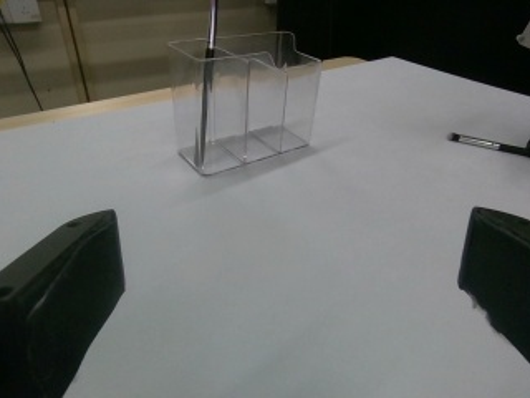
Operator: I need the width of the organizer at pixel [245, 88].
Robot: Close to 13.0 cm.
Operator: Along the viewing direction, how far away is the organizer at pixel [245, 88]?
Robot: The depth is 29.0 cm.
